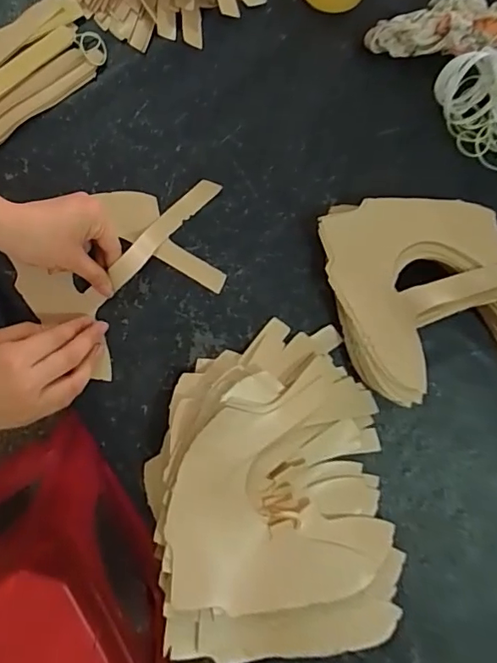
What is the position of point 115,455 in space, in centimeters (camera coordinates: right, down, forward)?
(-12.0, 9.8, 46.2)

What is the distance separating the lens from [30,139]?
0.417 m

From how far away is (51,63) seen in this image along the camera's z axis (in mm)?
411

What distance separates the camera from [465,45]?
0.481 metres

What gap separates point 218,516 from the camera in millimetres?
462

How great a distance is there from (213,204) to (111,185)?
0.329 ft

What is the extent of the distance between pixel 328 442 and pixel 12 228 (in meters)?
0.322

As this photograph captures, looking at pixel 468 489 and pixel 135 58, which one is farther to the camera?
pixel 468 489

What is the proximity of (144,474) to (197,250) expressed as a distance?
0.645 feet

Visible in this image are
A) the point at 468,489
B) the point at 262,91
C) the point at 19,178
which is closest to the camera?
the point at 19,178

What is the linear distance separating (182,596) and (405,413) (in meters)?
0.240

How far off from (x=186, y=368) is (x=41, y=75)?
1.022 feet

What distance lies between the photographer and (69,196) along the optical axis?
39.6 cm

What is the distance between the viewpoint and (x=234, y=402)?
455mm

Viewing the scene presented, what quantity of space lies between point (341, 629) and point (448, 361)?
22.9 cm

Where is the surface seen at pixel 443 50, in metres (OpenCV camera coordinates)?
(0.189, -0.281, 0.487)

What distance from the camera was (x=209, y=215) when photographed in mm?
467

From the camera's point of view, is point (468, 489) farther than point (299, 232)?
Yes

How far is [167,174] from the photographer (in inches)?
17.92

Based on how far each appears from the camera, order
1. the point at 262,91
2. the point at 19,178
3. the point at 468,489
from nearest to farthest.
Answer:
the point at 19,178
the point at 262,91
the point at 468,489

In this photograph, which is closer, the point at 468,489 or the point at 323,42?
the point at 323,42

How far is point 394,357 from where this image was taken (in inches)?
19.17

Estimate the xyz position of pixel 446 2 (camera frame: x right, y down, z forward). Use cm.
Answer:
(19.7, -33.1, 48.2)
